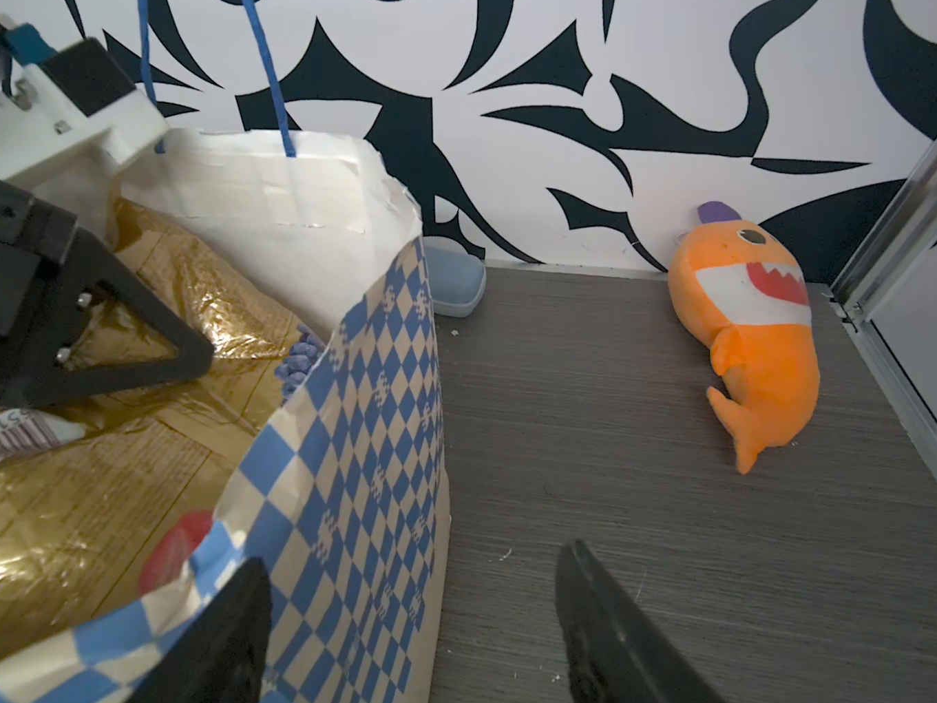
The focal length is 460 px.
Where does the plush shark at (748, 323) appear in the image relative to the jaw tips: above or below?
above
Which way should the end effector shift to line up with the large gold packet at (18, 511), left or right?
left
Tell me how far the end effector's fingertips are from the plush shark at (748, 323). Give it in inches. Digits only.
16.2
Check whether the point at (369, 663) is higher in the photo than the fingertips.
no
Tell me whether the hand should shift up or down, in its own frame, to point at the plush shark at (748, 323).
down
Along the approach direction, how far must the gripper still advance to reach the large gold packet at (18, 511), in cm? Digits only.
6.1
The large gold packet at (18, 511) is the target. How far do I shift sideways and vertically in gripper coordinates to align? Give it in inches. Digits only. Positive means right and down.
[-6.1, 2.4]
